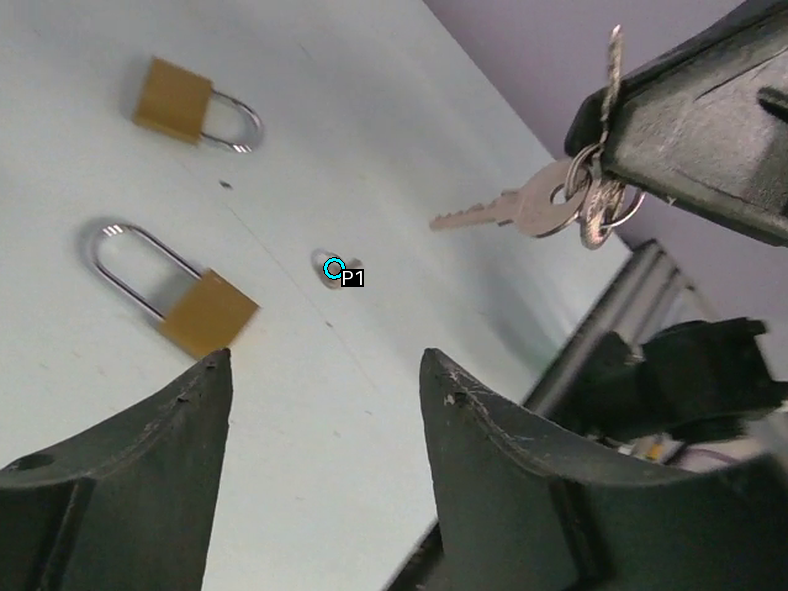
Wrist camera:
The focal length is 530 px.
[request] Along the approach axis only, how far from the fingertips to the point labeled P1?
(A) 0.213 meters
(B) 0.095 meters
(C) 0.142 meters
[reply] A
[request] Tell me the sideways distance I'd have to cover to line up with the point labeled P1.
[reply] Right 0.005 meters
